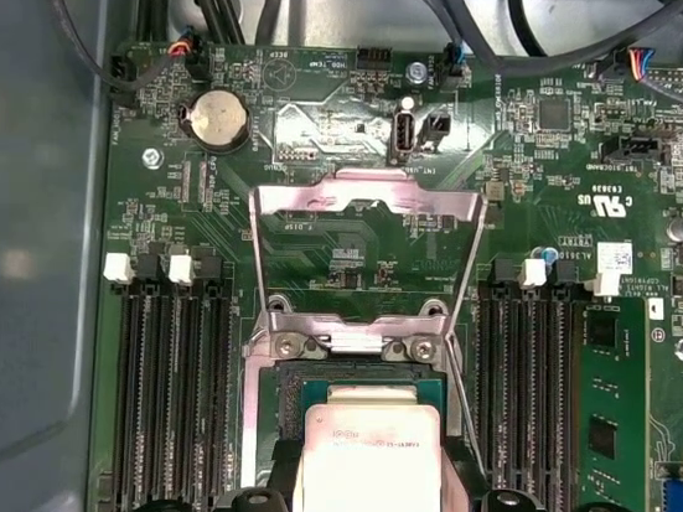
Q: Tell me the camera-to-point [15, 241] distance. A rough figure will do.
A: 130 mm
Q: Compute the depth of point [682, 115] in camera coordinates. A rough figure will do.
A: 183 mm
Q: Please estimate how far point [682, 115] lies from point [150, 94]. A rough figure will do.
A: 198 mm
